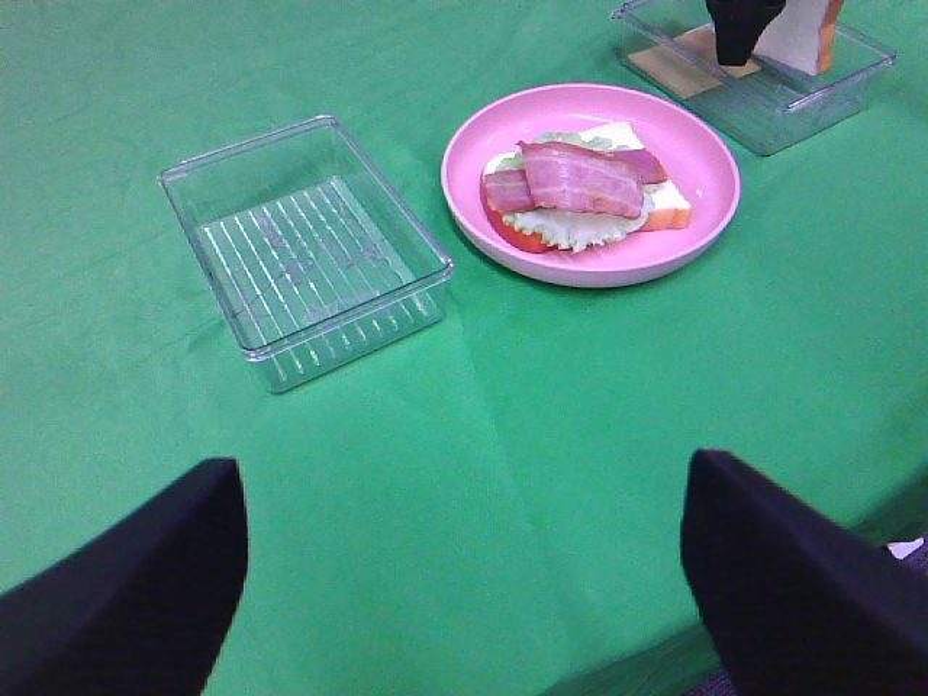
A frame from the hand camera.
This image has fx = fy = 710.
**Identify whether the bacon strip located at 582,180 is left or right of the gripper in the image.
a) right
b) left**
a

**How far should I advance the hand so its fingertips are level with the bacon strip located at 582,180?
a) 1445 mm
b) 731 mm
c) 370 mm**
c

